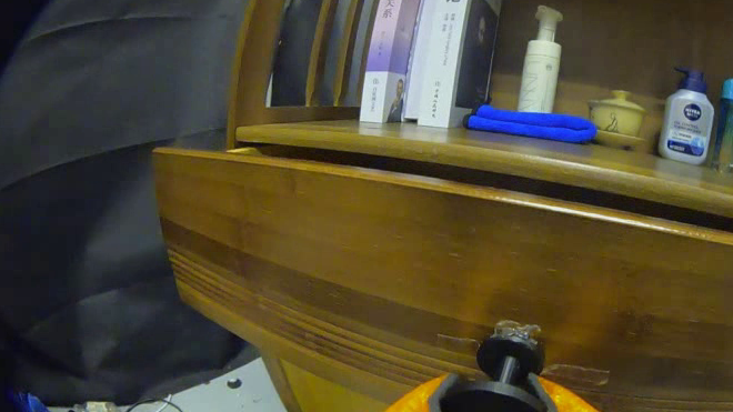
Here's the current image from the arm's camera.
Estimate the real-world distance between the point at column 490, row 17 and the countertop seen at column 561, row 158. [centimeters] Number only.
34.5
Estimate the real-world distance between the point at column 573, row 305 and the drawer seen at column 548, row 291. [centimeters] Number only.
1.2
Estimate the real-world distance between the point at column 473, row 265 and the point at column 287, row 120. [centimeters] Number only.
29.3
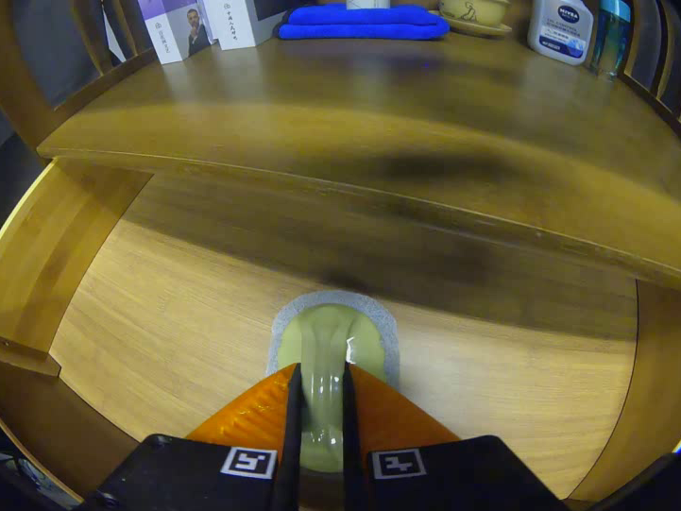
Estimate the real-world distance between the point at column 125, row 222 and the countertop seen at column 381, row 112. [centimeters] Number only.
26.4
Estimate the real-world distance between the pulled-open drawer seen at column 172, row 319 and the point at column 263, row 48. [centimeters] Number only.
25.1
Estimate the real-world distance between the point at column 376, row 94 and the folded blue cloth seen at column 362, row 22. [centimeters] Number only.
12.7
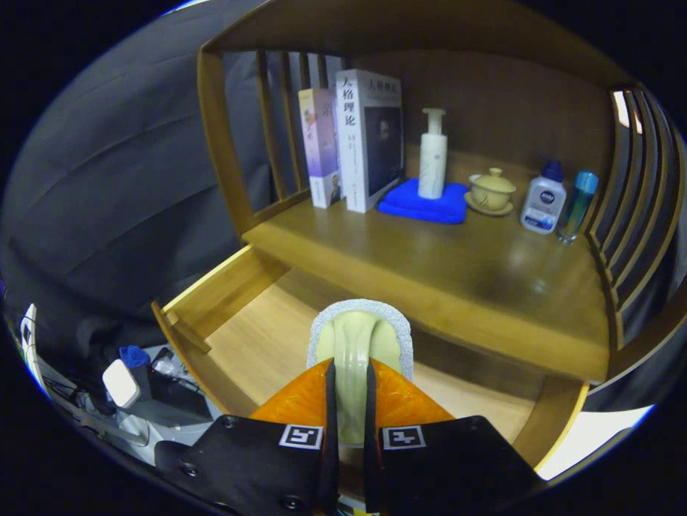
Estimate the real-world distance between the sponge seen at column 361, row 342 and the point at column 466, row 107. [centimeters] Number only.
47.2
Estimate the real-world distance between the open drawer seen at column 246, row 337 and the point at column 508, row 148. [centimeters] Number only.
58.7
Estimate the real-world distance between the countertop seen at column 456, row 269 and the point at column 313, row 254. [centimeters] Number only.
18.1
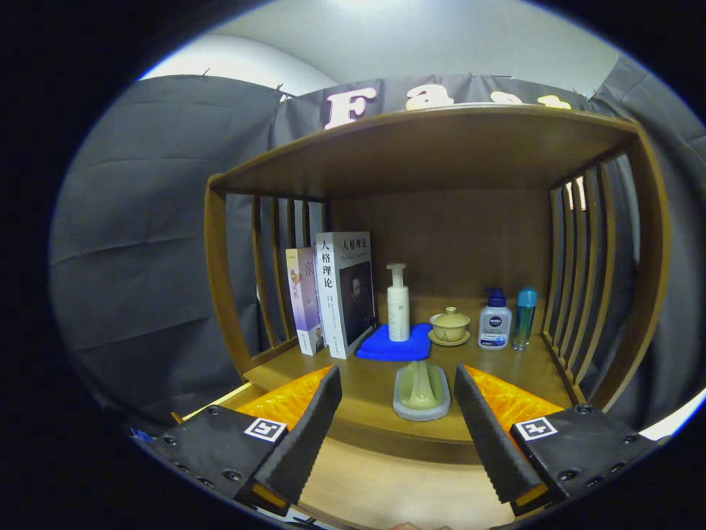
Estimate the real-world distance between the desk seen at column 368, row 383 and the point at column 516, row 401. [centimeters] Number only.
31.2
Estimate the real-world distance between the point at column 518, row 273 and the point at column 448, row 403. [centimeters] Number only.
35.0
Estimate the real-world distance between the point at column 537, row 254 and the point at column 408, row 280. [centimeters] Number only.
30.5
